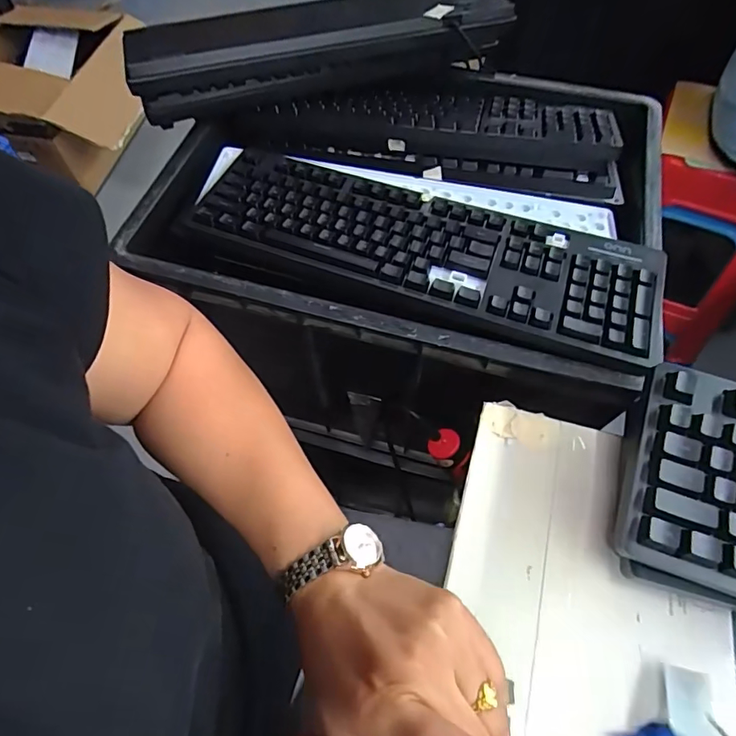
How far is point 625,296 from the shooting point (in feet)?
1.43

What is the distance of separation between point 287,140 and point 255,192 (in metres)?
0.16

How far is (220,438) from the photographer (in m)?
0.31

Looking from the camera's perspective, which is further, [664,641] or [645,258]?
[645,258]

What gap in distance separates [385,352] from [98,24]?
5.892 feet

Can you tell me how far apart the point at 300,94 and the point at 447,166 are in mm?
192

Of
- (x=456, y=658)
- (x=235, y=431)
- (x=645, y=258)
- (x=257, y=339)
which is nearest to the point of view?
(x=456, y=658)

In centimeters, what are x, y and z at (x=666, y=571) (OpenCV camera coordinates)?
(18.9, 12.9, 31.2)

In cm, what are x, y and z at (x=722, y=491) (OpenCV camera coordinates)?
(22.2, 7.7, 30.8)

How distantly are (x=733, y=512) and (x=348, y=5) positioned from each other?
2.230ft

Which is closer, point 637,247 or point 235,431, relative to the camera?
point 235,431

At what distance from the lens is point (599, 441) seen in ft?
1.42

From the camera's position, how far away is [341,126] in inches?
23.42

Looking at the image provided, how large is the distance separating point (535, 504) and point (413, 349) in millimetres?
178

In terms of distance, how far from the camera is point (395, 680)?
0.20m

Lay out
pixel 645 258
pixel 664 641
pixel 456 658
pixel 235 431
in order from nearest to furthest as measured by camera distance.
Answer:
pixel 456 658, pixel 235 431, pixel 664 641, pixel 645 258

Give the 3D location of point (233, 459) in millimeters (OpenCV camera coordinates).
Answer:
(-84, 57, 307)

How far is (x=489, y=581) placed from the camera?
378 millimetres

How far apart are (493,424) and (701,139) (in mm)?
862

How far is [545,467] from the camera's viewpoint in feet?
1.38

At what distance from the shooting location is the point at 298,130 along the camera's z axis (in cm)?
60.4

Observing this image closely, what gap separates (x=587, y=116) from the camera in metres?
0.59

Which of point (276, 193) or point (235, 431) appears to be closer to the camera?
point (235, 431)
